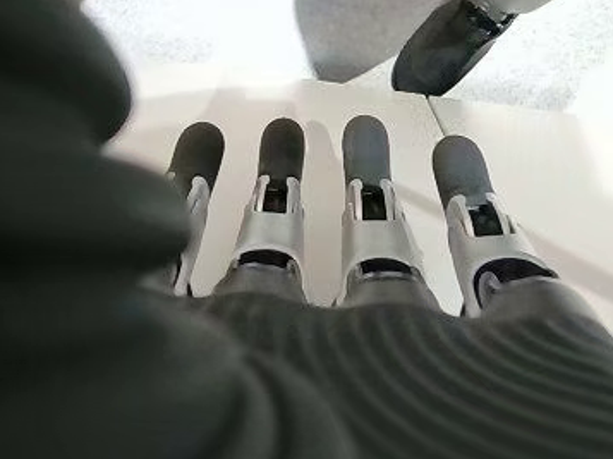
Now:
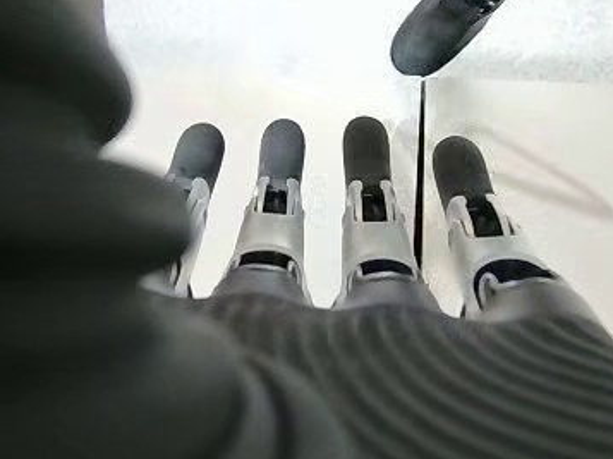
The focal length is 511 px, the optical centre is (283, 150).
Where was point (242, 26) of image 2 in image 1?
[232, 28]
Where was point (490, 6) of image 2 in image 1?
[498, 28]
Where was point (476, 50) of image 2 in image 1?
[475, 76]
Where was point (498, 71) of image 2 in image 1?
[496, 98]
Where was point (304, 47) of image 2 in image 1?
[297, 56]
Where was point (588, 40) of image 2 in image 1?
[586, 75]
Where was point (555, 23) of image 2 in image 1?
[555, 55]
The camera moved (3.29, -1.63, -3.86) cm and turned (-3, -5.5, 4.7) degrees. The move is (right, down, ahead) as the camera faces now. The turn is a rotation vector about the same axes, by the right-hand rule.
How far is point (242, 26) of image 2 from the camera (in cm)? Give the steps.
Match in image 1: (232, 28)
Lens distortion: small
With the camera's turn undone = (232, 28) rotated by (3, 5.5, -4.7) degrees = (270, 3)
Parallax in x = 270 - 242 = 28 px
Pixels from centre = 270 - 283 = -13 px
Depth = (focal length × move right - pixels from centre × move ahead) / parallax = (511 × 3.29 - (-13) × (-3.86)) / 28 = (1681.19 - 50.18) / 28 = 1631.01 / 28 = 58.3 cm
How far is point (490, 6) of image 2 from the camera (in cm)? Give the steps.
Match in image 1: (498, 28)
Lens distortion: small
With the camera's turn undone = (498, 28) rotated by (3, 5.5, -4.7) degrees = (549, -28)
Parallax in x = 549 - 490 = 59 px
Pixels from centre = 549 - 283 = 266 px
Depth = (focal length × move right - pixels from centre × move ahead) / parallax = (511 × 3.29 - 266 × (-3.86)) / 59 = (1681.19 - (-1026.76)) / 59 = 2707.95 / 59 = 45.9 cm
